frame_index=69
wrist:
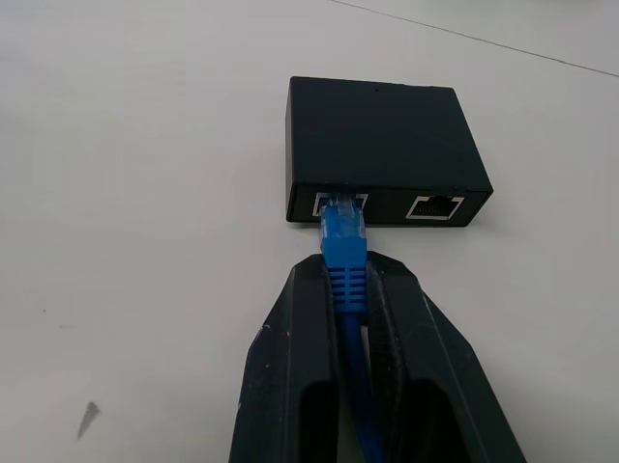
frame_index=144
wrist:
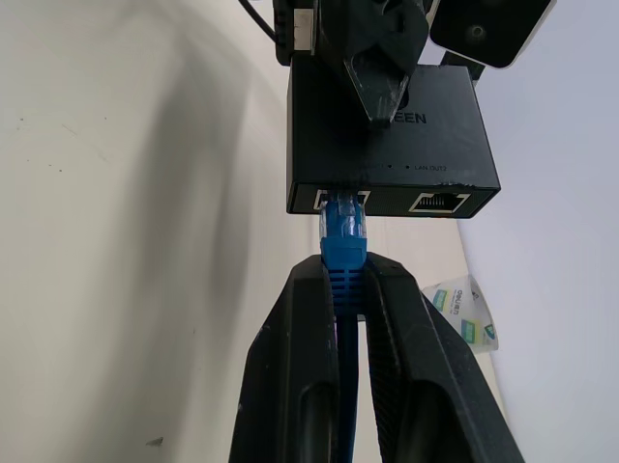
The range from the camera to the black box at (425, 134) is 10.9 centimetres.
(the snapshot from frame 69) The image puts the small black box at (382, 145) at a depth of 11.2 centimetres.
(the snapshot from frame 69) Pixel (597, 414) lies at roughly 9.0 centimetres from the camera.
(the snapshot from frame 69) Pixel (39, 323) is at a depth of 9.5 centimetres.
